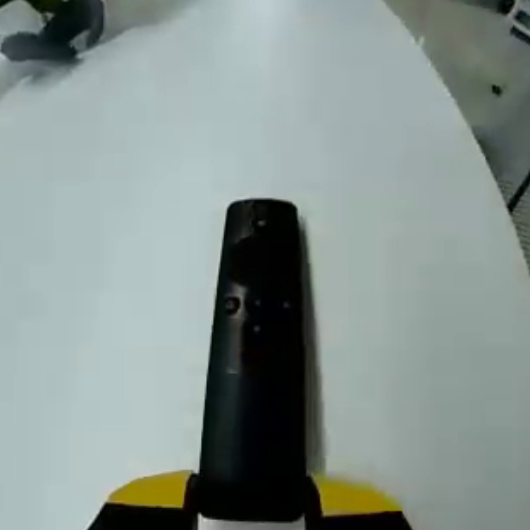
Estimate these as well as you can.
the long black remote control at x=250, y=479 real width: 0.034 meters
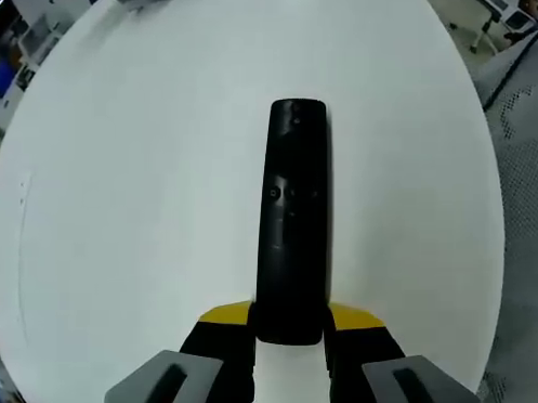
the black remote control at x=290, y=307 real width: 0.036 meters
